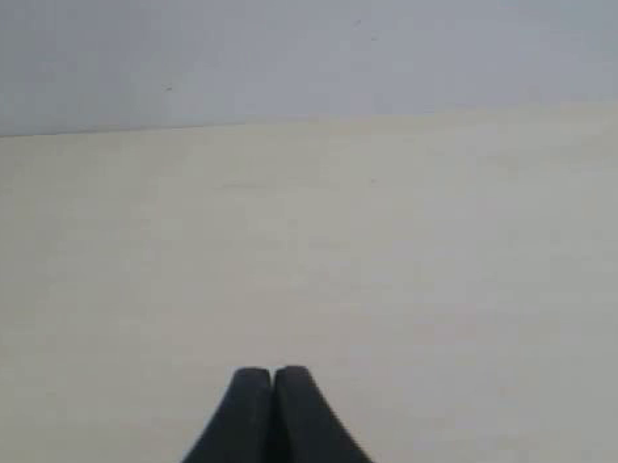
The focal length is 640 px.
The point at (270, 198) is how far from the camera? around 0.553 m
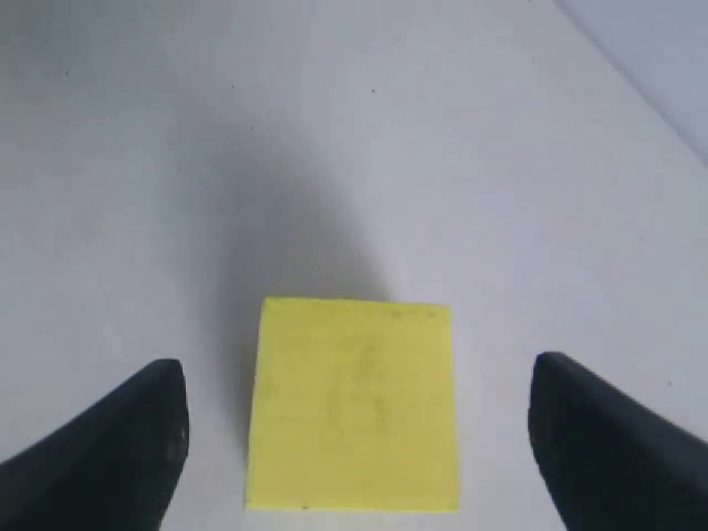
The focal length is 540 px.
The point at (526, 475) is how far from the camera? around 0.213 m
